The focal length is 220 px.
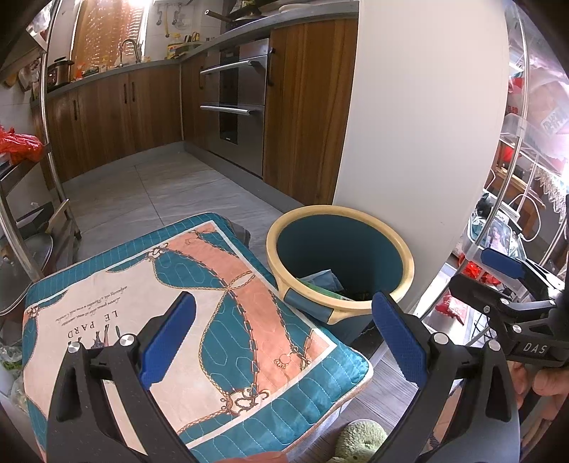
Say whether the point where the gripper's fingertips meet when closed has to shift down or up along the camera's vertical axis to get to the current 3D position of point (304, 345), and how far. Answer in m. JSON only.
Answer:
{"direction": "down", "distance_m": 0.099}

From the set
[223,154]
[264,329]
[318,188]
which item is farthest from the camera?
[223,154]

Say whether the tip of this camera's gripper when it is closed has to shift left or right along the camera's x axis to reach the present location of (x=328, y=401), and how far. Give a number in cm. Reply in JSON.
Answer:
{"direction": "right", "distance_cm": 5.1}

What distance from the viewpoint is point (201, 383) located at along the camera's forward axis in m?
0.190

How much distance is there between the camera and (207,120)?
1103 millimetres

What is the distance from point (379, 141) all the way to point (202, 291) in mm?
416

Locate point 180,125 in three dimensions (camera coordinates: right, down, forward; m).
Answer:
(-0.791, -0.849, 1.434)

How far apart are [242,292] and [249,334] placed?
2.69 inches

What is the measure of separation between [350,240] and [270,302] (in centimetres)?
24.8

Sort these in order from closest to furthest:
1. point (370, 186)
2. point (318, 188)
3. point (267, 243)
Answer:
point (267, 243)
point (370, 186)
point (318, 188)

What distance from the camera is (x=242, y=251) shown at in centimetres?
36.9

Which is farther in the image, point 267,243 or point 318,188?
point 318,188

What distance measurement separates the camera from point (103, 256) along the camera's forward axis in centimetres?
32.0

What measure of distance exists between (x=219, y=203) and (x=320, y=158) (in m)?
0.515

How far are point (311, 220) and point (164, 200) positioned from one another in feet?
2.697

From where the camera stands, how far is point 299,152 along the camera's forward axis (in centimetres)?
68.9

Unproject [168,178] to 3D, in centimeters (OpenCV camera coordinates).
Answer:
(-67.7, -32.9, 114.9)

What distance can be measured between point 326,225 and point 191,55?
1376mm

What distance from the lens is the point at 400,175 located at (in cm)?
36.9

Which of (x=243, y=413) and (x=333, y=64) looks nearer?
(x=243, y=413)

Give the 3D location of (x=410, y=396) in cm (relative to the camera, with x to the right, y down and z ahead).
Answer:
(30.6, 38.3, 33.9)

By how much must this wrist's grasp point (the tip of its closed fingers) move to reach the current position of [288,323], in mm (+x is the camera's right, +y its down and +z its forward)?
(9, 79, 133)

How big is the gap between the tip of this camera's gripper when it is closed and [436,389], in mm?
103

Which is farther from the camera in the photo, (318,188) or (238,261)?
(318,188)

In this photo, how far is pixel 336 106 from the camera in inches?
20.17

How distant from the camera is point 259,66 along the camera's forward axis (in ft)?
2.097

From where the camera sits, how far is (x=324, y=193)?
0.679m
